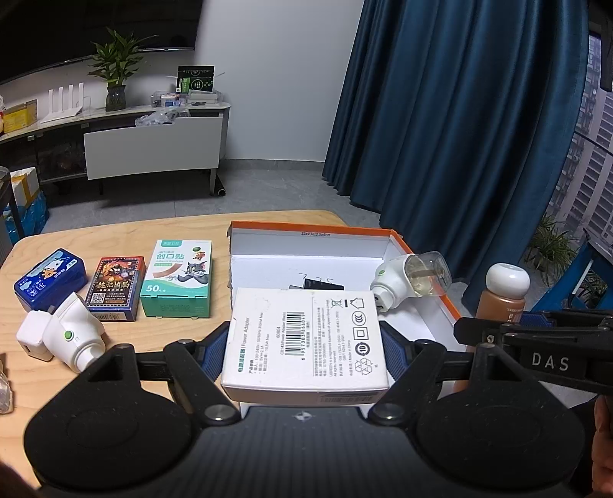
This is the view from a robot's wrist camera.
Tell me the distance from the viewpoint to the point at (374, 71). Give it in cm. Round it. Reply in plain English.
Somewhere near 124 cm.

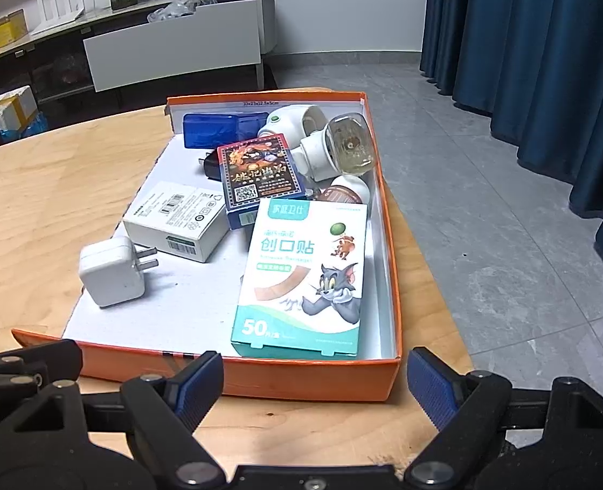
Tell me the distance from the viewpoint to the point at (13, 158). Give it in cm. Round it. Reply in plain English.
Somewhere near 49 cm.

